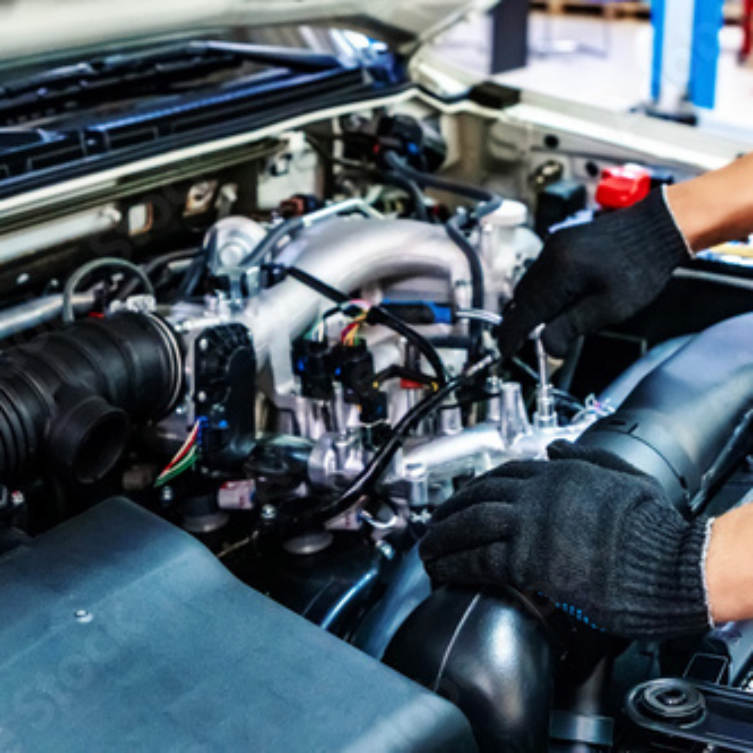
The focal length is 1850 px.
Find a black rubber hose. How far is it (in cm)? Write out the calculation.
Position in the image: (399, 442)
Endpoints: (319, 521), (487, 356)
Size in the image = √((487 - 319)² + (521 - 356)²) = 235 px
Actual size ≈ 18.8 cm
Depth = focal length × actual size / size in the image = 1850 × 18.8 / 235 = 148.0 cm
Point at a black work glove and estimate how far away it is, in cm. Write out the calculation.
Position in the image: (577, 543)
Endpoints: (437, 507), (702, 575)
Size in the image = √((702 - 437)² + (575 - 507)²) = 274 px
Actual size ≈ 18.2 cm
Depth = focal length × actual size / size in the image = 1850 × 18.2 / 274 = 122.9 cm
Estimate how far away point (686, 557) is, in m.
1.22
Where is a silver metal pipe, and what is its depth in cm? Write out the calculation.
Position in the image: (342, 272)
Endpoints: (249, 329), (439, 227)
Size in the image = √((439 - 249)² + (329 - 227)²) = 216 px
Actual size ≈ 19.7 cm
Depth = focal length × actual size / size in the image = 1850 × 19.7 / 216 = 168.7 cm
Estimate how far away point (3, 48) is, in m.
1.58
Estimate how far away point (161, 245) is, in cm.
180.4
